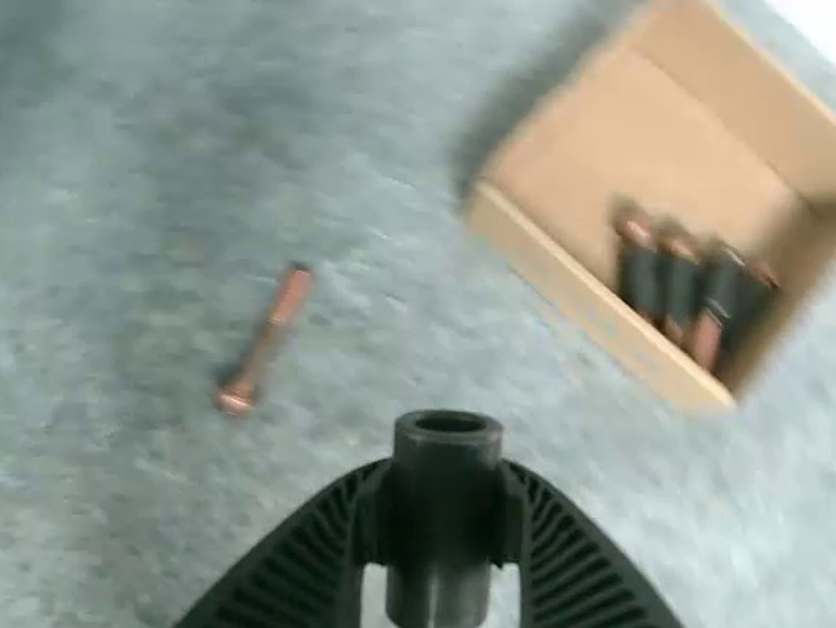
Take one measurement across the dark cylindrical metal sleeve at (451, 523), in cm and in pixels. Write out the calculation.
True span ≈ 1.8 cm
Endpoints: (392, 519), (491, 527)
Span in the image = √((491 - 392)² + (527 - 519)²) = 99 px
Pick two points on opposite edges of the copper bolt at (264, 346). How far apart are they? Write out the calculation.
True span ≈ 7.5 cm
Endpoints: (227, 412), (308, 272)
Span in the image = √((308 - 227)² + (412 - 272)²) = 162 px
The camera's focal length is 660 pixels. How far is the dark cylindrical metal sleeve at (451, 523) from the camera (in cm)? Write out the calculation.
Depth = focal length · true span / span in the image = 660 · 1.8 / 99 = 12.0 cm
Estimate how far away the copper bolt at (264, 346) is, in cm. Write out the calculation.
Depth = focal length · true span / span in the image = 660 · 7.5 / 162 = 30.6 cm
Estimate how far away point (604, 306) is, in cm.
30.0
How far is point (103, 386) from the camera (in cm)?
29.6
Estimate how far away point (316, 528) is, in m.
0.105
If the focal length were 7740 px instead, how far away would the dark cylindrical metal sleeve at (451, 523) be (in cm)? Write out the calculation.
Depth = focal length · true span / span in the image = 7740 · 1.8 / 99 = 140.7 cm
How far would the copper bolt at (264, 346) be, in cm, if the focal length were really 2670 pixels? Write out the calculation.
Depth = focal length · true span / span in the image = 2670 · 7.5 / 162 = 123.6 cm
